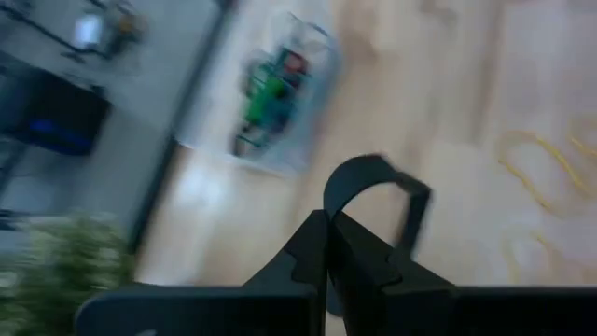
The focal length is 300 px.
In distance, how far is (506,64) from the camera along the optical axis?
28.1 cm

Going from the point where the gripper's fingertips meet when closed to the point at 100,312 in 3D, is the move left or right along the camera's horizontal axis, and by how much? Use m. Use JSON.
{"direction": "left", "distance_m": 0.034}

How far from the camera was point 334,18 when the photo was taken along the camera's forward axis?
407 mm

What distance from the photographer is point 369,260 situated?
0.225 feet

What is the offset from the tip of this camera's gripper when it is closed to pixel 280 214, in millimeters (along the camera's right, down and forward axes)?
(-34, 31, 238)

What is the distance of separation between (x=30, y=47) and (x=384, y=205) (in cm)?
455.3

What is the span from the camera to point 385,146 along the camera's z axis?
31.3 cm

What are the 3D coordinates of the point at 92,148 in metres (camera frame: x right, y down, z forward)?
(-1.661, -0.175, 2.387)

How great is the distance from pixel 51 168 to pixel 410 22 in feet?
10.62

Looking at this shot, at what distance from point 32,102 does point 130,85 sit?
2.087 feet

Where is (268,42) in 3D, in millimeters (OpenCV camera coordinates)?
(-50, -194, 455)

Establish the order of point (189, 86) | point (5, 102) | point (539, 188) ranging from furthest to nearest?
point (5, 102), point (189, 86), point (539, 188)

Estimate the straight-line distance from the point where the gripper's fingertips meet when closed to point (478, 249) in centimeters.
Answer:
19.6

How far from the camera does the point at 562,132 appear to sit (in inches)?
9.57

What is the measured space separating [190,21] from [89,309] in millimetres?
2660

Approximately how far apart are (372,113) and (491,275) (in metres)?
0.19

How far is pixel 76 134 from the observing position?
7.447 feet

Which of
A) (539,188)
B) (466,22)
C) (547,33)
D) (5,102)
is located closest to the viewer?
(539,188)

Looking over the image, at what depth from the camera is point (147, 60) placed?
2421 millimetres

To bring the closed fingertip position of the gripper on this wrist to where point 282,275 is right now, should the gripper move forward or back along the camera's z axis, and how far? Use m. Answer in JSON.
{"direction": "back", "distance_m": 0.047}

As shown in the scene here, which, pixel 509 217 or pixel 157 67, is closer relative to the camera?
pixel 509 217

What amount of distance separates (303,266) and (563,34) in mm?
339

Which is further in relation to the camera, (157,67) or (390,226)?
(157,67)

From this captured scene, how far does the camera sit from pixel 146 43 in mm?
2517

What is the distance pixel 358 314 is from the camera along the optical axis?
71 mm

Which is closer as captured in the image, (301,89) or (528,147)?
(528,147)

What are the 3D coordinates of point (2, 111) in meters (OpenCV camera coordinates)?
(-2.024, -0.402, 2.028)
